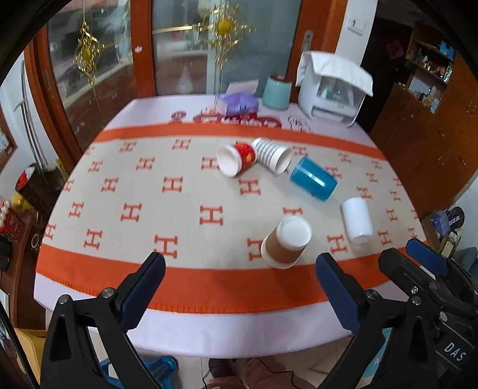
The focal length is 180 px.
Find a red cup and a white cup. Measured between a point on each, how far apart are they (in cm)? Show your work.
Red cup: at (234, 158), depth ≈ 37.1 cm
White cup: at (357, 220), depth ≈ 32.5 cm
Offset across the image ≈ 28.7 cm
Depth offset = 37.1 − 32.5 = 4.6 cm
Straight-line distance = √(offset across the image² + depth offset²) = √(28.7² + 4.6²) = 29.1 cm
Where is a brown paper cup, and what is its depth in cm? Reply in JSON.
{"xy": [284, 245], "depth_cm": 25.2}
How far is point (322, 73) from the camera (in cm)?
46.0
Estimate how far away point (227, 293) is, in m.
0.271
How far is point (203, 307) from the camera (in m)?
0.253
